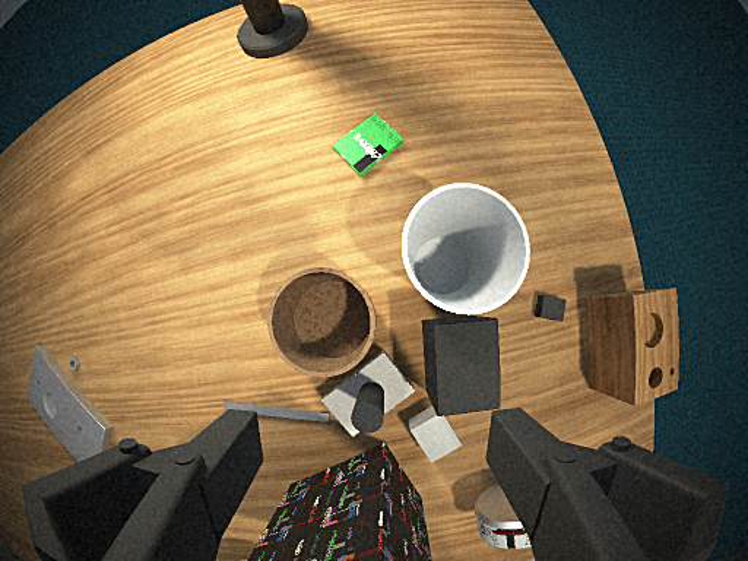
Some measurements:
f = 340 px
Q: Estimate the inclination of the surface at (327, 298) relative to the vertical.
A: 90 deg
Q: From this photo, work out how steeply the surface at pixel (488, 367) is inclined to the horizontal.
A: 0 deg
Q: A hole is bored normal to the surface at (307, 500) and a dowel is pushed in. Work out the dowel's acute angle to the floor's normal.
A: 90 deg
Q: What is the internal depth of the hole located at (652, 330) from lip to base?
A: 0.010 metres
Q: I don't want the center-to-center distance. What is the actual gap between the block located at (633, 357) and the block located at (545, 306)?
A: 0.032 metres
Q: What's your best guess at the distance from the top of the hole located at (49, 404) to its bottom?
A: 0.006 metres
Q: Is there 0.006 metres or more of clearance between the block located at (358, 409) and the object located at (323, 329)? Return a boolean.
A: True
